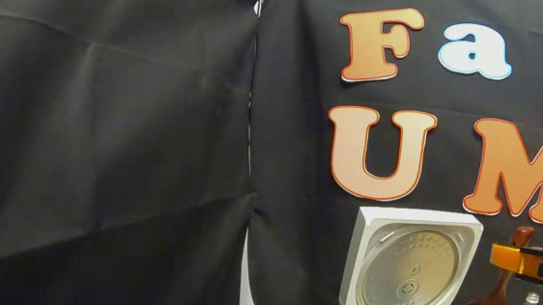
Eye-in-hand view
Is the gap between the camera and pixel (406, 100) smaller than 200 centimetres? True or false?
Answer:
true
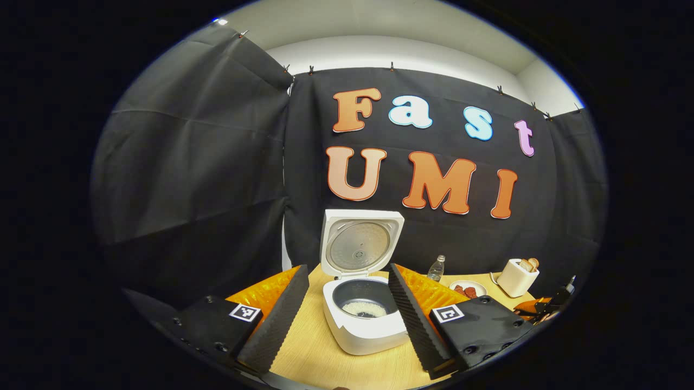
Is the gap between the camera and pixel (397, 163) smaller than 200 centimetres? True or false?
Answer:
true
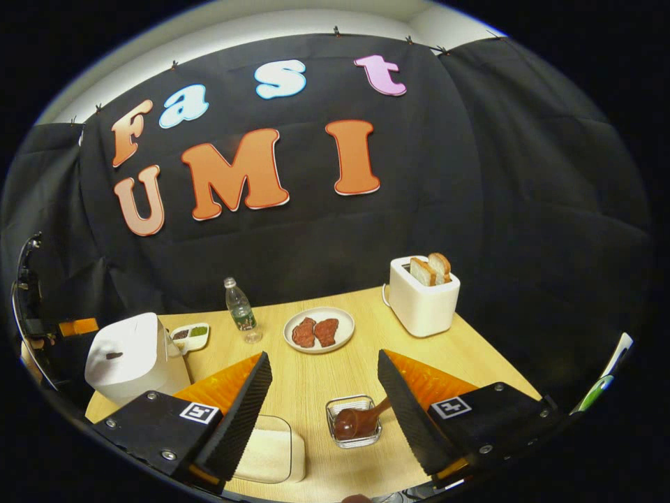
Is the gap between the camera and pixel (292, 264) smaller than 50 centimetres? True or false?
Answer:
false
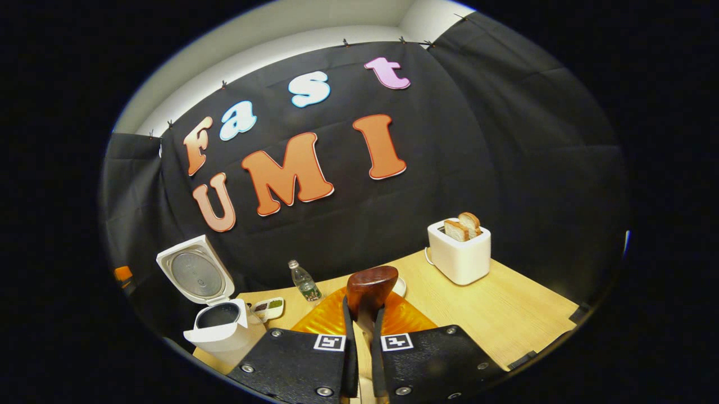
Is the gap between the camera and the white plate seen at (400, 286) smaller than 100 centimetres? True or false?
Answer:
true
